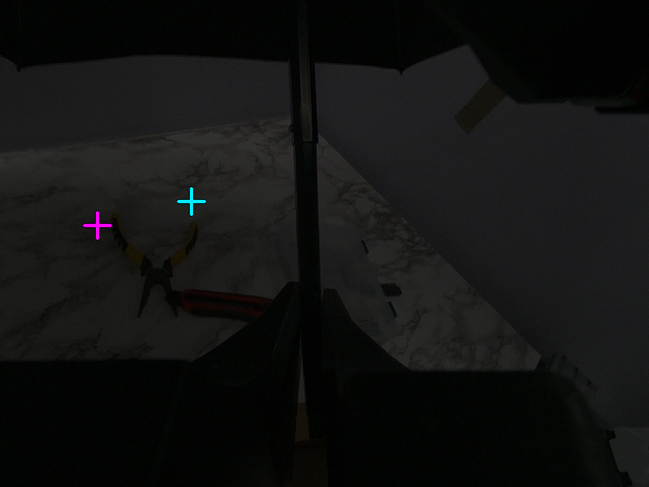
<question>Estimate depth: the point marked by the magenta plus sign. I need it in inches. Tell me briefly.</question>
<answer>Depth: 20.0 inches.</answer>
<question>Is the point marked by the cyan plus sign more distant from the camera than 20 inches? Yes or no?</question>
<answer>yes</answer>
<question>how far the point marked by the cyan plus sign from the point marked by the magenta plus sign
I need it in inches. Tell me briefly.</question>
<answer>Approximately 5.4 inches.</answer>
